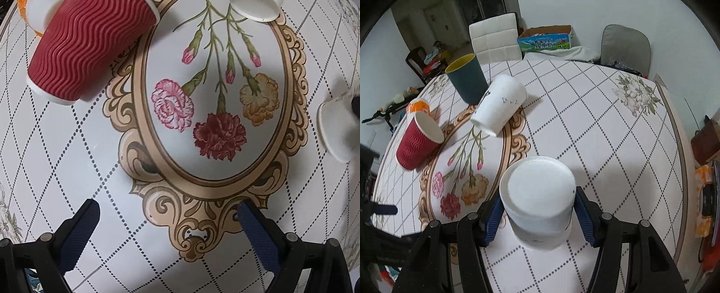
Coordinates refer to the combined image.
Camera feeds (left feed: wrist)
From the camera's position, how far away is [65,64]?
105 mm

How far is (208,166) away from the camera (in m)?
0.17

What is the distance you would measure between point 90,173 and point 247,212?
16.2 cm

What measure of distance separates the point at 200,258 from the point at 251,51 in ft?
0.82

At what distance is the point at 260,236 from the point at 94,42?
171mm

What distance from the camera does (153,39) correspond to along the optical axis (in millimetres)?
165

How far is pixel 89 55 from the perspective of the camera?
0.11 m

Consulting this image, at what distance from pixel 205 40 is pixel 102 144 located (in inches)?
6.31

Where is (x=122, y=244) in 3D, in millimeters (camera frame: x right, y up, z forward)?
(-68, -118, 179)

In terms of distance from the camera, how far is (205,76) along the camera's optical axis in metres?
0.17

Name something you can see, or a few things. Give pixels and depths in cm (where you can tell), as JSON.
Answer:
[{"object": "red ribbed cup", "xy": [88, 37], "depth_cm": 10.0}, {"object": "orange-white cup", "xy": [39, 6]}]

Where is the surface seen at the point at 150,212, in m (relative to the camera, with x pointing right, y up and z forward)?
(-0.031, -0.071, 0.176)

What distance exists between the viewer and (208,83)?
6.63 inches

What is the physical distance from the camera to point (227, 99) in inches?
6.61

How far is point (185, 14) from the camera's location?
162mm
